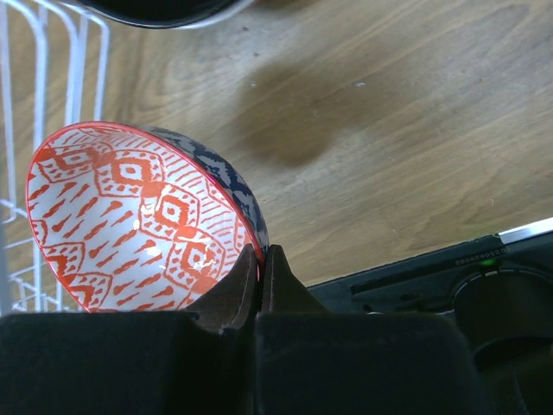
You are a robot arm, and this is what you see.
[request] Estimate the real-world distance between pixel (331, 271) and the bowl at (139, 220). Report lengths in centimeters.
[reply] In the real scene, pixel (331, 271) and the bowl at (139, 220) are separated by 15.1 centimeters, point to point.
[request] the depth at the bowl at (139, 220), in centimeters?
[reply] The estimated depth of the bowl at (139, 220) from the camera is 17.8 centimeters.
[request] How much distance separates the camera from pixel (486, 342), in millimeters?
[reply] In this image, the depth of pixel (486, 342) is roughly 180 millimeters.
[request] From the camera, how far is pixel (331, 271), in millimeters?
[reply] The camera sees pixel (331, 271) at a depth of 267 millimeters.
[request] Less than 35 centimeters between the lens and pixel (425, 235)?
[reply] Yes.
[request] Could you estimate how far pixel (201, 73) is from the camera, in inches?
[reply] In camera coordinates, pixel (201, 73) has a depth of 8.6 inches.
